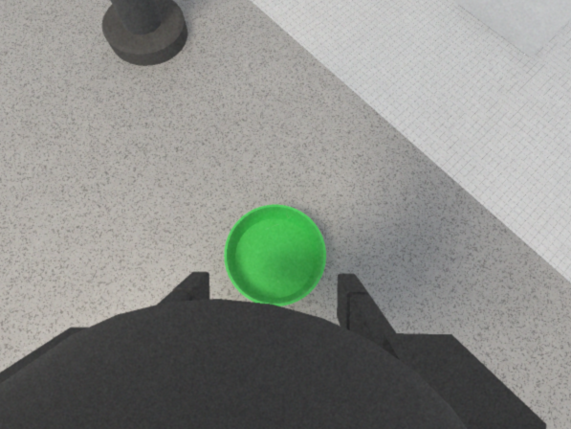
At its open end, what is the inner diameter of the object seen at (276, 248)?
8.3cm
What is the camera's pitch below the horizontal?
73 deg
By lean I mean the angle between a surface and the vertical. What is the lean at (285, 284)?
90 deg
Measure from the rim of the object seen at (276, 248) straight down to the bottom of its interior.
2.3cm
